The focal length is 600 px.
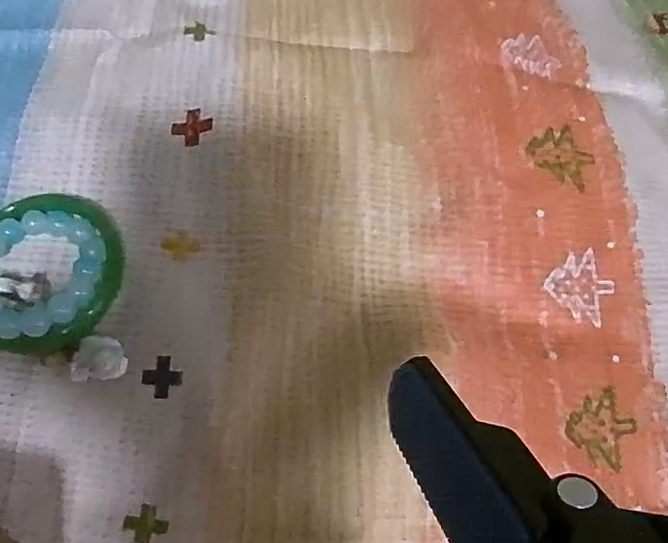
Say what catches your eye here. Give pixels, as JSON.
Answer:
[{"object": "smooth green bangle", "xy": [100, 268]}]

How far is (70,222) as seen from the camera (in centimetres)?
23.3

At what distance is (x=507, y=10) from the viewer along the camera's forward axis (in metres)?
0.336

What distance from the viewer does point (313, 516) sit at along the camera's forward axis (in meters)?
0.206

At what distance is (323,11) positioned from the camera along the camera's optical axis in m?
0.308

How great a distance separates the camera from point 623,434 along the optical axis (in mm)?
243

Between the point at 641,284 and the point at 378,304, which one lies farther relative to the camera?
the point at 641,284

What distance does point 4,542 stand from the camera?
0.184 metres

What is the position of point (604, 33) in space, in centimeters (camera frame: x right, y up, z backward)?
(19.0, 14.5, -35.0)

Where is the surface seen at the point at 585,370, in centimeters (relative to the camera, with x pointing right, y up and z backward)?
(11.6, -4.5, -25.4)

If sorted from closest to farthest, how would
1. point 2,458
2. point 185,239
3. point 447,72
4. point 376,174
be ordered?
point 2,458 → point 185,239 → point 376,174 → point 447,72

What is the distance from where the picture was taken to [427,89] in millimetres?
296

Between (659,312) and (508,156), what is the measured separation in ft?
0.367

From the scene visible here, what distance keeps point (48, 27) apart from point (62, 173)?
0.098m

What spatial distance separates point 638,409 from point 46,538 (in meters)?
0.253

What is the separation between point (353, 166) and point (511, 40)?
0.461 feet

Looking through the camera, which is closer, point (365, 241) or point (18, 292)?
point (18, 292)

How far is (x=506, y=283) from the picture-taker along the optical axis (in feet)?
0.867
